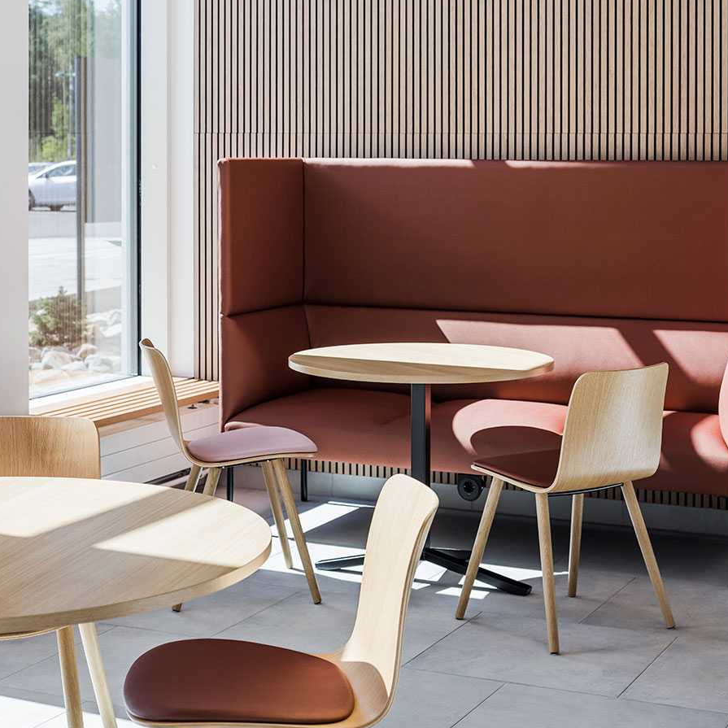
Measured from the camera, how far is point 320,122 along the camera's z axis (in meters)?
6.07

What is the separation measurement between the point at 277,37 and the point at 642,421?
3.22 meters

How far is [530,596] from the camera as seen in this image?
4.40 m

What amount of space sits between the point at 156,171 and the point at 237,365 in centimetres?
155

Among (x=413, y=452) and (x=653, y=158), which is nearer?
(x=413, y=452)

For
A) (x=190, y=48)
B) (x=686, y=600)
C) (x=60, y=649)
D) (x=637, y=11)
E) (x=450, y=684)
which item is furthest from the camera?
(x=190, y=48)

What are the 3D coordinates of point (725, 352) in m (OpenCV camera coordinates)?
(1.55, -0.05, 5.07)

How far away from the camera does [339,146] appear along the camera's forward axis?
604 centimetres

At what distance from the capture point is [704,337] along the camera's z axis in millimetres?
5130

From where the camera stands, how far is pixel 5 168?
4687 mm

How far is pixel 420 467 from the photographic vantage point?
15.0 feet

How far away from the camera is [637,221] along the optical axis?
17.2 ft

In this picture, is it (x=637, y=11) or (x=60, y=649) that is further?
(x=637, y=11)

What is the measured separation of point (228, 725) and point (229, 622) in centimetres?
220

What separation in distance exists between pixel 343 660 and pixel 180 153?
4586mm

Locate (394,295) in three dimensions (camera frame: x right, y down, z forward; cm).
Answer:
(15, -33, 582)

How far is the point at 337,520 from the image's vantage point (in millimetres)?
5603

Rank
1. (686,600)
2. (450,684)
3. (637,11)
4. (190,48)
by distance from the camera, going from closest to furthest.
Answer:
(450,684)
(686,600)
(637,11)
(190,48)

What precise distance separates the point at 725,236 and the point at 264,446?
2199 millimetres

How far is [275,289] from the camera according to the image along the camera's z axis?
573cm

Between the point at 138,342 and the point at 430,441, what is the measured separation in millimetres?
2120

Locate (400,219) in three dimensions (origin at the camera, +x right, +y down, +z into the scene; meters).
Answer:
(0.18, -0.70, 5.74)

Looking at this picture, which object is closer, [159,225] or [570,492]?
[570,492]
